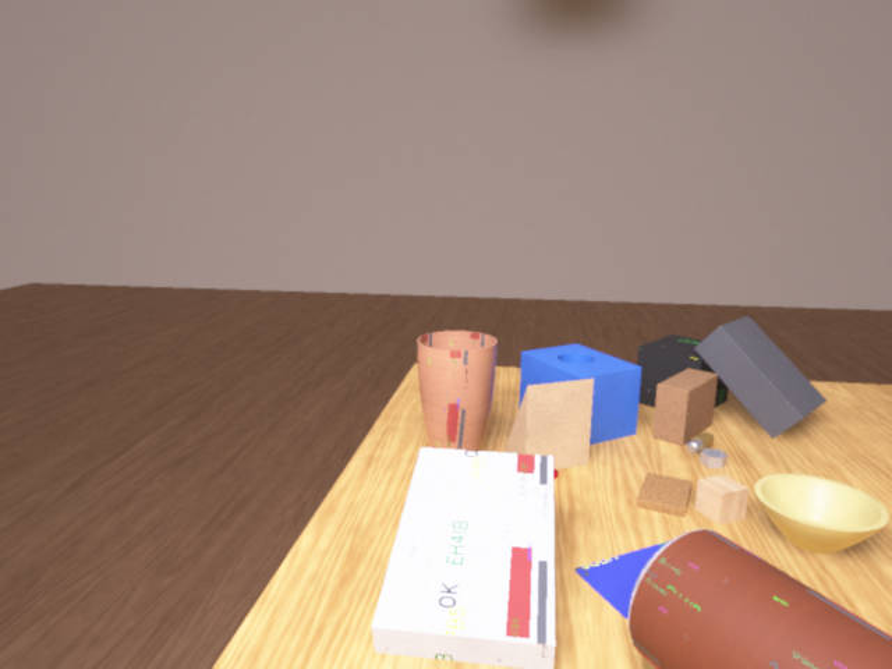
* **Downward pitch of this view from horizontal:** 14°
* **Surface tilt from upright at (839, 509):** 38°
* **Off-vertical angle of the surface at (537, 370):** 0°
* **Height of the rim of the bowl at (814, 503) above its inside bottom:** 0.025 m
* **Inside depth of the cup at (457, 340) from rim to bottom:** 0.099 m
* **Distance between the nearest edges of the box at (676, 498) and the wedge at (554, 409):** 0.052 m
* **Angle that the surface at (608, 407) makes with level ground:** 90°
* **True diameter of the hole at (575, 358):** 0.036 m
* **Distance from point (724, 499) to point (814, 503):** 0.068 m
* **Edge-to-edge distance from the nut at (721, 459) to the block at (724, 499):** 0.065 m
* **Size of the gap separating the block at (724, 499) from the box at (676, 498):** 0.005 m
